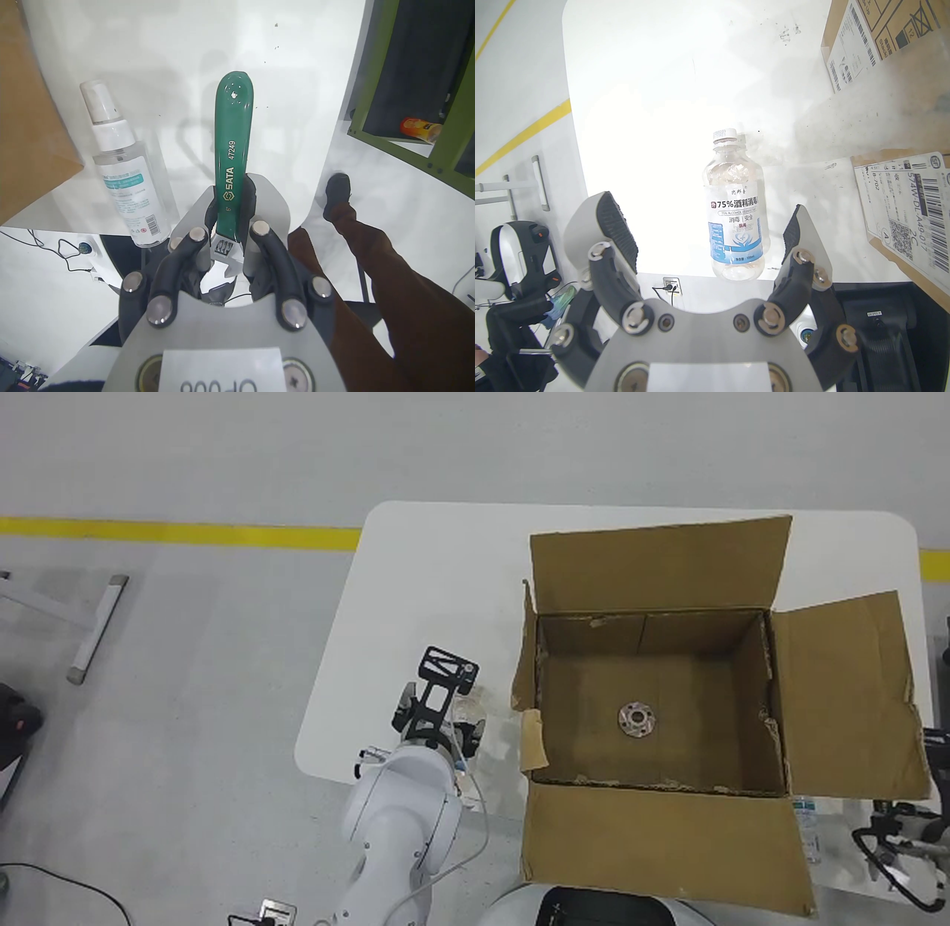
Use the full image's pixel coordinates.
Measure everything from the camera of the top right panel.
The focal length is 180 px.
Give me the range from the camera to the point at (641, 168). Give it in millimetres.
303 mm
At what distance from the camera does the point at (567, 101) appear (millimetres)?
1170 mm
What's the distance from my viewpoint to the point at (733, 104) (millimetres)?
233 mm
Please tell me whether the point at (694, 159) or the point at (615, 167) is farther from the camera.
The point at (615, 167)
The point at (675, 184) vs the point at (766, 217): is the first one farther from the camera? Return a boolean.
True
